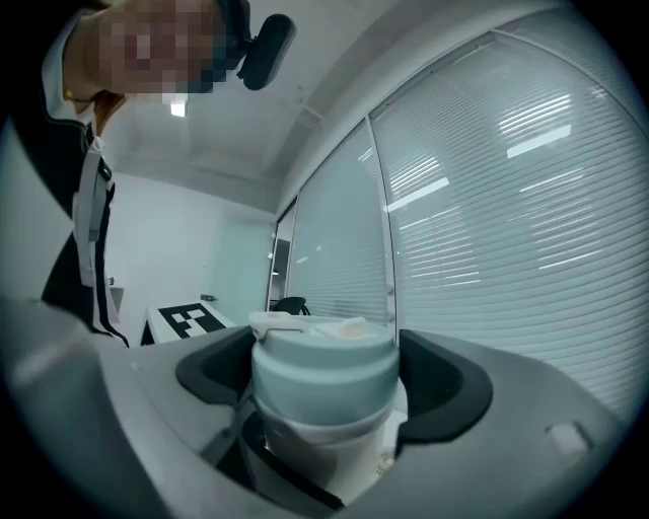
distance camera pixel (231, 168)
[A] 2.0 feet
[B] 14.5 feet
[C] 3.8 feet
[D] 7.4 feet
D
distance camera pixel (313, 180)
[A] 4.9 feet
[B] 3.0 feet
A
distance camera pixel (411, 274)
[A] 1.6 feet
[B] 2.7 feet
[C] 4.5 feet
A
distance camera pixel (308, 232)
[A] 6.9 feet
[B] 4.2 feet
B
